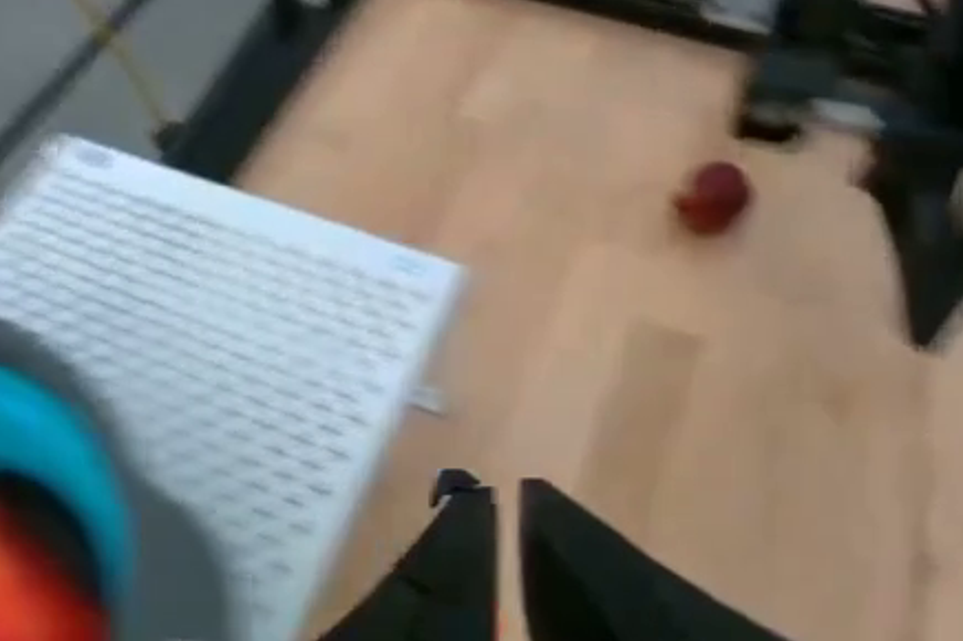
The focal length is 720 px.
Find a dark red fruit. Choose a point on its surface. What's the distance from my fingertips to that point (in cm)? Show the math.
Where the fingertips would meet: at (500, 503), depth ≈ 11.0 cm
Dark red fruit: at (710, 204), depth ≈ 47.1 cm
Forward = object depth - fingertip depth = 47.1 - 11.0 = 36.1 cm
Right of the fingertips ≈ 17.2 cm
Down from the fingertips ≈ -13.4 cm
Distance = sqrt(forward^2 + right^2 + down^2) = sqrt(36.1^2 + 17.2^2 + (-13.4)^2) = 42.2 cm
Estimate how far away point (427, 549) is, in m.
0.081
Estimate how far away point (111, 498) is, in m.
0.204
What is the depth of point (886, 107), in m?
0.265
